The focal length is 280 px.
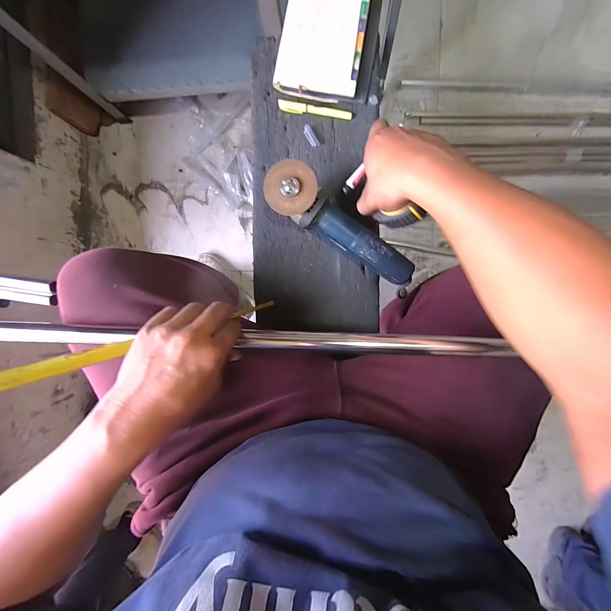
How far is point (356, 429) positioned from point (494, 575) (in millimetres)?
154

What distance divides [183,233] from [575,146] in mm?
1272

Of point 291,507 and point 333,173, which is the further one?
point 333,173

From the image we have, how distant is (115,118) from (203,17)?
0.44 meters

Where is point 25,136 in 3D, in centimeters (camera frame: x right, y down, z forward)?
(-79.9, -48.2, 80.0)

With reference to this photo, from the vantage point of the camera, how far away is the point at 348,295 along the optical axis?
0.55 metres

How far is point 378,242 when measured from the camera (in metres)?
0.49

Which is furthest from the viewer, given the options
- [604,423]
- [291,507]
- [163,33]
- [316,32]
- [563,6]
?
[563,6]

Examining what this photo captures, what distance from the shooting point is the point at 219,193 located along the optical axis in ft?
3.09

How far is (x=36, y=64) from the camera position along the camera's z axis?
779mm

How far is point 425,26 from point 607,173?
73.1 centimetres

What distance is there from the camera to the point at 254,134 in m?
0.55

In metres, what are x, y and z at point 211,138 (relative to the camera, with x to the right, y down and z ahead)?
(-0.310, -0.552, 0.927)

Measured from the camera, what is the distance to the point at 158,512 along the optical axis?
0.36 metres

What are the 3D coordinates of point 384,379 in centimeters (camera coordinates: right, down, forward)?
(11.0, 10.2, 38.9)

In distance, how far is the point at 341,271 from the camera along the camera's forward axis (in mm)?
553

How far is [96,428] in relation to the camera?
23.8cm

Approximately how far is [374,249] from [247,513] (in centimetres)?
40.7

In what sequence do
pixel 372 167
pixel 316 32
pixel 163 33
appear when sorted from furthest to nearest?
1. pixel 163 33
2. pixel 316 32
3. pixel 372 167

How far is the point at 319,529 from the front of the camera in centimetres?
23.1

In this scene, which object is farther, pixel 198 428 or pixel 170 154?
pixel 170 154

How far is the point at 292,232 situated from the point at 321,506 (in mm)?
449

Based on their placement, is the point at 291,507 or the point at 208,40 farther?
the point at 208,40
